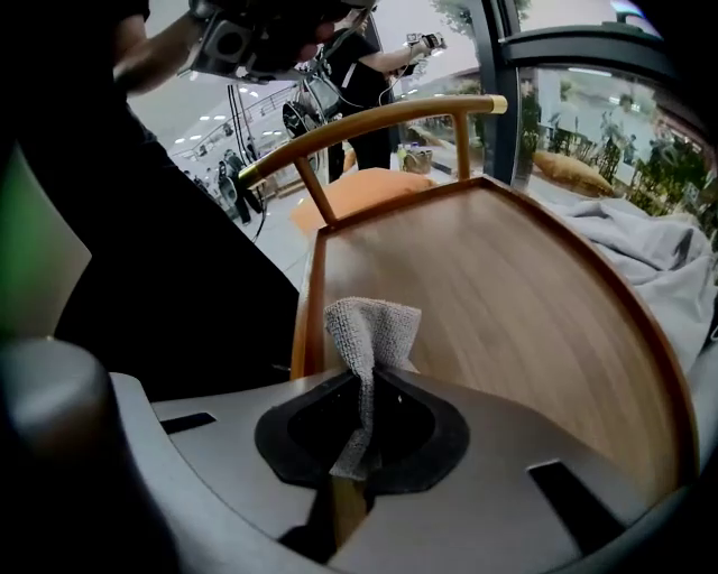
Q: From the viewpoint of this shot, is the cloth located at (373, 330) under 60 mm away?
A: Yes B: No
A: B
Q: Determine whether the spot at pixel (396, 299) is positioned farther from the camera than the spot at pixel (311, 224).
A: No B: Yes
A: A
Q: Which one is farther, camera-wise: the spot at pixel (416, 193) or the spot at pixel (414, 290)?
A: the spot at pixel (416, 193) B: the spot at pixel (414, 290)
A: A
